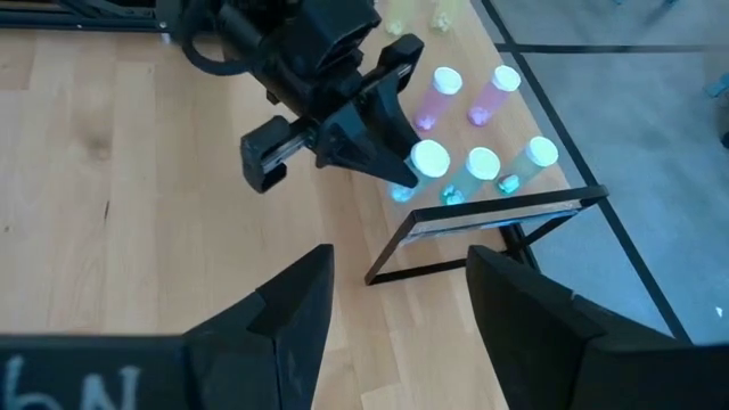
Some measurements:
> Seen through the front of a slide of this image, which side holds the pink bottle seen at (505,83), left or right? Return JSON.
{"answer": "right"}
> If the camera pans steadily, which direction, right or left, makes the pink bottle seen at (505,83) drop out of view soonest? Return JSON.
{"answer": "left"}
